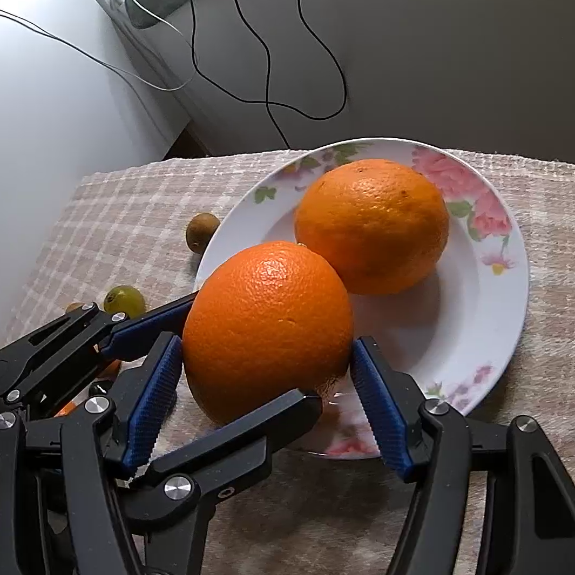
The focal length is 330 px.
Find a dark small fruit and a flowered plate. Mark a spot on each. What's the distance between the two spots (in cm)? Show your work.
Dark small fruit: at (202, 227), depth ~ 24.0 cm
Flowered plate: at (451, 329), depth ~ 13.5 cm
Gap across the image ~ 14.3 cm
Depth gap = 24.0 - 13.5 = 10.5 cm
Straight-line distance = sqrt(gap across the image**2 + depth gap**2) = sqrt(14.3**2 + 10.5**2) = 17.7 cm
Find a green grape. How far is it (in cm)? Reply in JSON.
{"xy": [124, 297], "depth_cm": 23.9}
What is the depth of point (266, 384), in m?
0.099
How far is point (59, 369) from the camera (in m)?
0.112
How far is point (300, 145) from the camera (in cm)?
64.3
